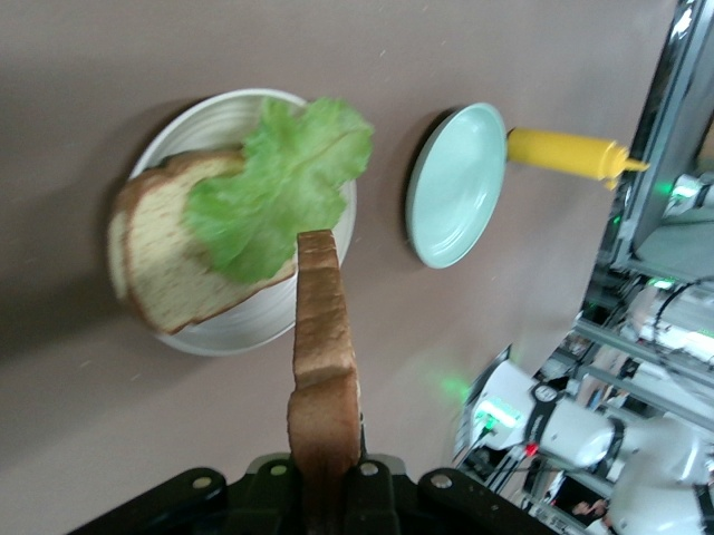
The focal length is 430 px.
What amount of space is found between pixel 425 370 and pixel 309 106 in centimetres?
50.0

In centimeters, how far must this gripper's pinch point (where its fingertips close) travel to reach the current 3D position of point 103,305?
20.2

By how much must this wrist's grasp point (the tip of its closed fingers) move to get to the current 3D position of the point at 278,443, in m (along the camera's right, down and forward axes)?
(-0.079, 0.125, 0.307)

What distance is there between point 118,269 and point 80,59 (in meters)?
0.114

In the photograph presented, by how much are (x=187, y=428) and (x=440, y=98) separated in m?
0.416

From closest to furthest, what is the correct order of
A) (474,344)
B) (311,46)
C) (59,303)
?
(59,303) → (311,46) → (474,344)

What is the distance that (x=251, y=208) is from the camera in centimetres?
28.9

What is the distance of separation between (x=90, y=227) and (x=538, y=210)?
0.776 meters

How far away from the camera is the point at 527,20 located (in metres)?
0.557

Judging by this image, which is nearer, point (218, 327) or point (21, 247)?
point (21, 247)

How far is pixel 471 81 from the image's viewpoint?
0.508m

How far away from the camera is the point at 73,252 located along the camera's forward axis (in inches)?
10.19

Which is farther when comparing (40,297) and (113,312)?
(113,312)

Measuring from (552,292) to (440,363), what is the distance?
571 mm

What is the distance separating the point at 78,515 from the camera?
0.320 meters

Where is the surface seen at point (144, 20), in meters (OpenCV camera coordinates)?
(-0.123, -0.144, 0.244)

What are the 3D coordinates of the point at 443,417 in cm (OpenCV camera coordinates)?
(16.2, 28.3, 84.0)

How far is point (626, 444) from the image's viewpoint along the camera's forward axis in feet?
2.600

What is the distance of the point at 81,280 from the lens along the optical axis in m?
0.268

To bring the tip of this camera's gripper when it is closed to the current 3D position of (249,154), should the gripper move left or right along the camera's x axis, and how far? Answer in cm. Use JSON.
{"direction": "left", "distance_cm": 6.0}

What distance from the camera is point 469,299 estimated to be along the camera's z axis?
729mm

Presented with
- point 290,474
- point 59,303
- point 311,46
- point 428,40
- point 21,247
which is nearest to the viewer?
point 290,474

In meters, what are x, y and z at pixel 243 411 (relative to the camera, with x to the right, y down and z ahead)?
(-0.112, 0.134, 0.414)

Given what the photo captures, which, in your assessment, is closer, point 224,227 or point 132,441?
point 224,227

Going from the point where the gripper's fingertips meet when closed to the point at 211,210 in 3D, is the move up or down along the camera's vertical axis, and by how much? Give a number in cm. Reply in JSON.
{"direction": "up", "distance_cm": 10.0}

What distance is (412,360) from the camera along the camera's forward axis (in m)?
0.646

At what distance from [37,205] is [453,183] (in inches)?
17.11
